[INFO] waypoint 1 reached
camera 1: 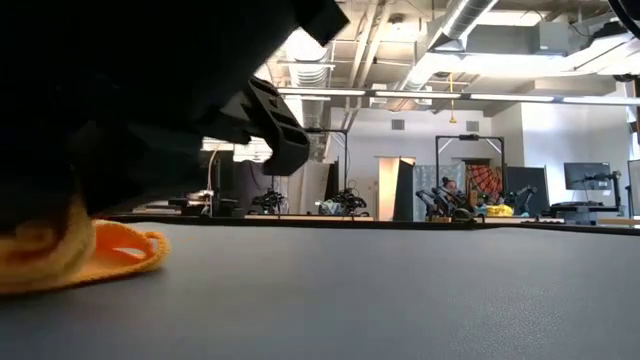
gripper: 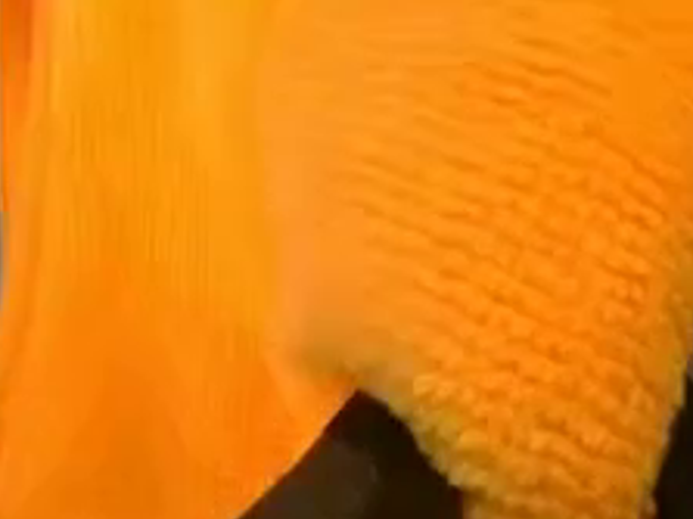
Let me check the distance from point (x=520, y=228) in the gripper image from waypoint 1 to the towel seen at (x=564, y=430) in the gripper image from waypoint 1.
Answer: 1.7 cm
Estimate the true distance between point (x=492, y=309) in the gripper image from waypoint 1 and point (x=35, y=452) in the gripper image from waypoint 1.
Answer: 7.9 cm
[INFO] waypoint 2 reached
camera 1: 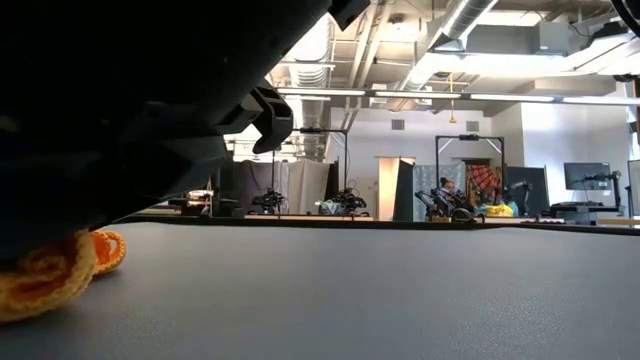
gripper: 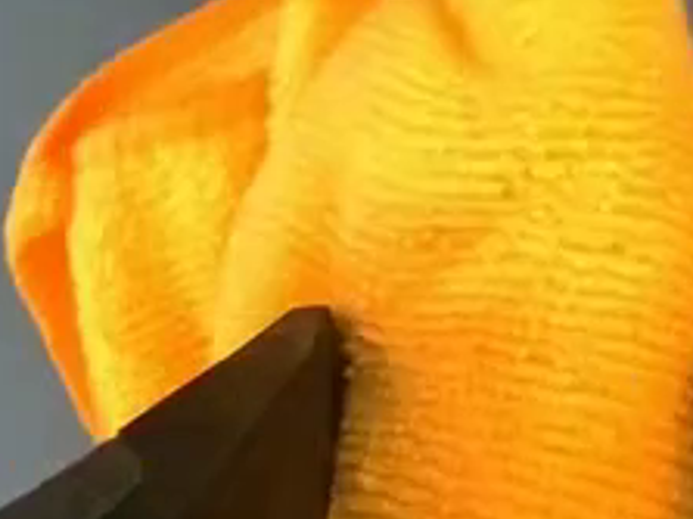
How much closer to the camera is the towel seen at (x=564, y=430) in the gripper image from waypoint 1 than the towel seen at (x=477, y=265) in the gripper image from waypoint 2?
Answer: 3.5 cm
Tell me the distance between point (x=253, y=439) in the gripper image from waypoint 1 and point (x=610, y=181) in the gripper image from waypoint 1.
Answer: 6.5 cm
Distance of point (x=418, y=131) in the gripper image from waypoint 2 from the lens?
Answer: 11.2 cm
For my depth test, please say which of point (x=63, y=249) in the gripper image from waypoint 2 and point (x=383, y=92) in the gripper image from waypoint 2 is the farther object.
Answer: point (x=63, y=249) in the gripper image from waypoint 2
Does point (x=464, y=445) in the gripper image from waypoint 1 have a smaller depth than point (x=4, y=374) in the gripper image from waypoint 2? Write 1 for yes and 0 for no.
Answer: 1
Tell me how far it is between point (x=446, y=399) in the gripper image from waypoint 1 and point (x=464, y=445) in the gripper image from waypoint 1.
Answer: 0.8 cm
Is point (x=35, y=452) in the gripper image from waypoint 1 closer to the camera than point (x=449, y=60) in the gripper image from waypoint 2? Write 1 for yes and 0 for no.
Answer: 0
